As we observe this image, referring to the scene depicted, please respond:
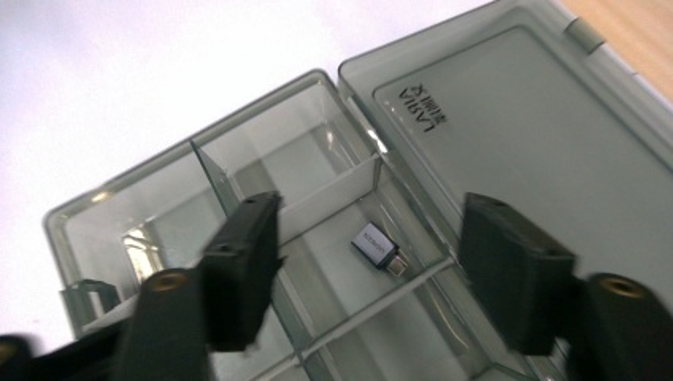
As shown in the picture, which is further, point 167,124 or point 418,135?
point 167,124

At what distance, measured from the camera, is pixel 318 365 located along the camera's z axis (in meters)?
0.150

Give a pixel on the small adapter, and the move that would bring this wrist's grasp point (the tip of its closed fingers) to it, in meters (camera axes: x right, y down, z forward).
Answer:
(380,248), offset (0.012, 0.018, 0.046)

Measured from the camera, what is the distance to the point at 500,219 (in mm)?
82

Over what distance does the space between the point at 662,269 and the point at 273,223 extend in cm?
17.2

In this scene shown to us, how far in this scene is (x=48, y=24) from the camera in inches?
8.75

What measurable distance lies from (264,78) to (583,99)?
0.562 ft

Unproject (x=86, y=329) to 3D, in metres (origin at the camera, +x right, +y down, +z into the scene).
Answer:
(-0.086, 0.048, 0.118)

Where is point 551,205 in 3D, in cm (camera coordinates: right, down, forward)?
(10.3, 0.7, 16.2)

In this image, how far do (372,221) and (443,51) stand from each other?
0.097 metres

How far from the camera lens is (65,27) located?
0.221m

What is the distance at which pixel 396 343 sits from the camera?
151mm

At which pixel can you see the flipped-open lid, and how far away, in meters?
(524,135), 0.173 meters

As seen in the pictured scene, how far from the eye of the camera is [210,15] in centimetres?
21.5

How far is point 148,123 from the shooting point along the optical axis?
0.639 feet

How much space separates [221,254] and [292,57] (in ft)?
0.527

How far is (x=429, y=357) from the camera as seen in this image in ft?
0.487

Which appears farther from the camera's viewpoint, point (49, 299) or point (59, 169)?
point (59, 169)

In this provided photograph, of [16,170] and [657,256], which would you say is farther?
[16,170]
